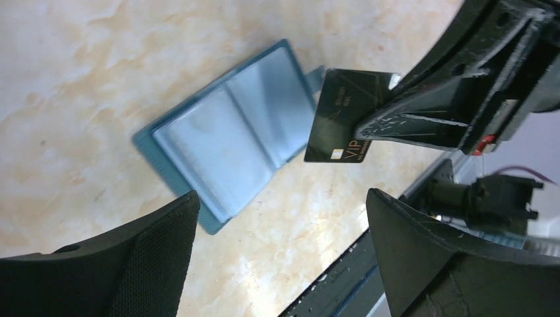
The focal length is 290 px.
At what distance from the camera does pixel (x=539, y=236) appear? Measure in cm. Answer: 37.8 cm
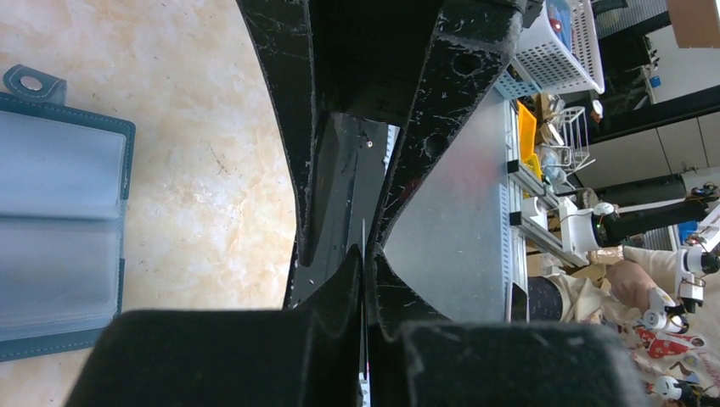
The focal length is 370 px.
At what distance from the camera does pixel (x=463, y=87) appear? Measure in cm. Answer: 10.5 cm
